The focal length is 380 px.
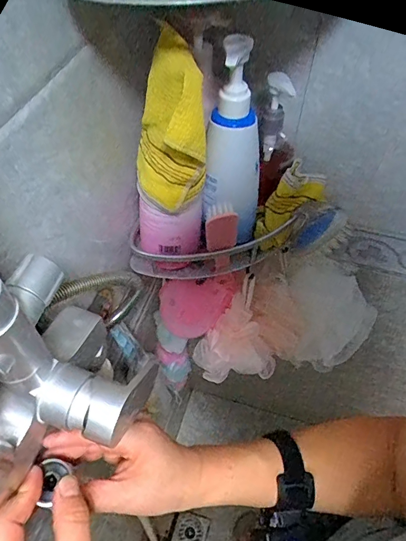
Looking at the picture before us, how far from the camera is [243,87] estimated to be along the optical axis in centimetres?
34.2

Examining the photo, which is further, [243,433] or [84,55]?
[243,433]

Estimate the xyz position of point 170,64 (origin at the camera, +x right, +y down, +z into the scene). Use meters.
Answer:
(-0.025, -0.157, 0.292)

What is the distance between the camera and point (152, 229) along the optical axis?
1.382 feet

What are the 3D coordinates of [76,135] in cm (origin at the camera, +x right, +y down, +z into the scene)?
(-10.3, -10.9, 31.2)

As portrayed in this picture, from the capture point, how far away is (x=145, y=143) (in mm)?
362

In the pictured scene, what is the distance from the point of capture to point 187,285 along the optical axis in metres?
0.497

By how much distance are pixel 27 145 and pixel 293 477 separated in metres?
0.354

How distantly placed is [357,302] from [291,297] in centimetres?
9.0

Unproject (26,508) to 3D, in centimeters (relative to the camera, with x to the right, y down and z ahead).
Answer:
(-11.7, 15.8, 25.5)

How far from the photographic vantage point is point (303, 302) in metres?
0.529

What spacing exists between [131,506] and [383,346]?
2.061 feet

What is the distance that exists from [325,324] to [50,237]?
1.276 ft

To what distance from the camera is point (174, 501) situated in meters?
0.318

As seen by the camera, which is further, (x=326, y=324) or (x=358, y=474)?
(x=326, y=324)

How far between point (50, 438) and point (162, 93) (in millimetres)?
280

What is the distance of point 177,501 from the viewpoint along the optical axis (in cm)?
32.0

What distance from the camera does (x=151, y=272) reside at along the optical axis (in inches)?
18.28

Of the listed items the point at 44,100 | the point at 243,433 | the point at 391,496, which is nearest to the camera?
the point at 44,100

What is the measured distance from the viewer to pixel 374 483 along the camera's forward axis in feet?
1.161

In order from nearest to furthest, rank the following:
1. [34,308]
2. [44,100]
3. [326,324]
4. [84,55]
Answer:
[34,308] → [44,100] → [84,55] → [326,324]

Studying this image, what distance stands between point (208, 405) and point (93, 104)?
43.23 inches

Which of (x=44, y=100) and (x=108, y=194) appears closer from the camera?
(x=44, y=100)
